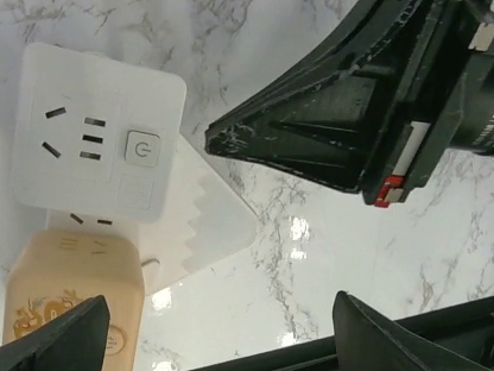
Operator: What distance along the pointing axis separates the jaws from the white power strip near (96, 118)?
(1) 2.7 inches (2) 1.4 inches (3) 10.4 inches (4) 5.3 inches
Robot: (1)
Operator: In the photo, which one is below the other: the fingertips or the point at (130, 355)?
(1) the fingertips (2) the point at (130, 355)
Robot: (2)
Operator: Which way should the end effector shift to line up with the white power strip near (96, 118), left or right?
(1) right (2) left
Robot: (2)
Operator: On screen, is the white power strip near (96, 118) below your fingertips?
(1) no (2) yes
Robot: (1)
